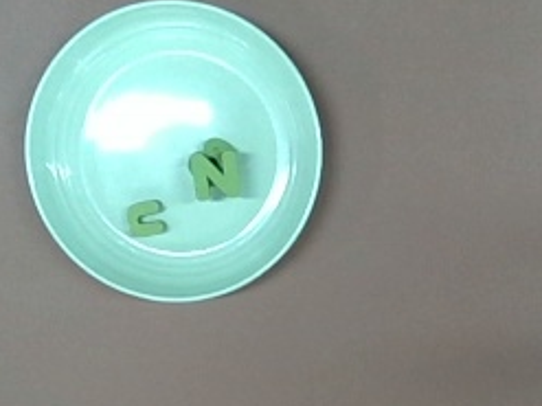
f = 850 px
Confirm or deny: the plate located at [172, 139] is wider than 30 cm. Write 1 for yes and 0 for no. -> 0
Report the depth value at the plate located at [172, 139]. Use centimetres. Number only. -> 58.5
